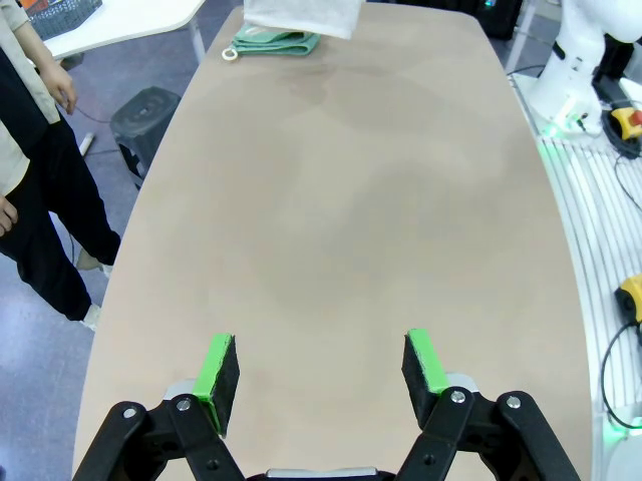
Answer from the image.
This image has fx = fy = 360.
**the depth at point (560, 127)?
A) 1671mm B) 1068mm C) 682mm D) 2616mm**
C

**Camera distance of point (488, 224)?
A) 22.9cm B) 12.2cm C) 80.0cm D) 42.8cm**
D

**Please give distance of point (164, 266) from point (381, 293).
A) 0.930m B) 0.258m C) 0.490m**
B

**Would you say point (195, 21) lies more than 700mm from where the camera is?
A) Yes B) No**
A

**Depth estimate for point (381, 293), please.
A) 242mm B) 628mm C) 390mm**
C

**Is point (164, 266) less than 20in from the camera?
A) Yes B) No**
A

